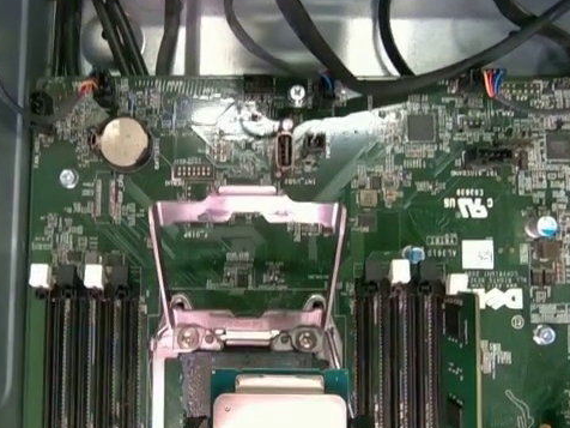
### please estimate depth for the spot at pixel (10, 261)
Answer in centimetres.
18.0 cm

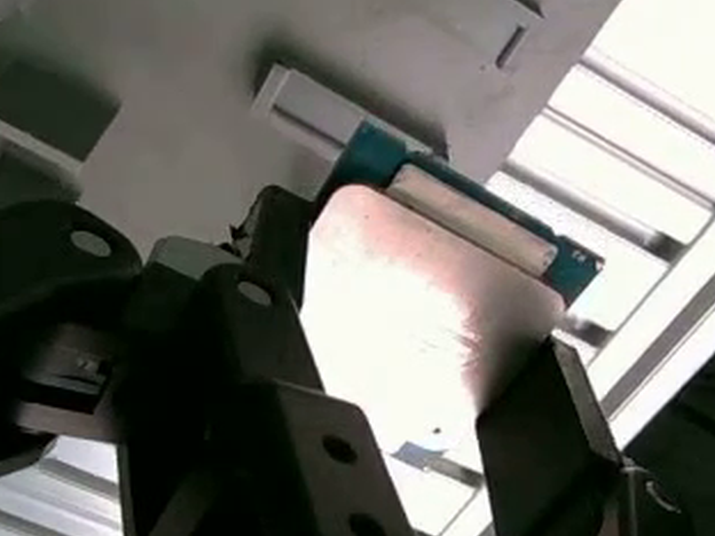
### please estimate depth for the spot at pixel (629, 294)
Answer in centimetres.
31.4 cm

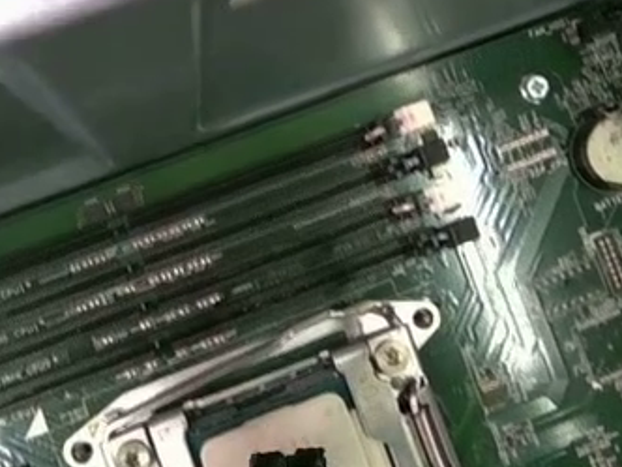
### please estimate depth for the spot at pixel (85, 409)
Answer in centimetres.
19.0 cm

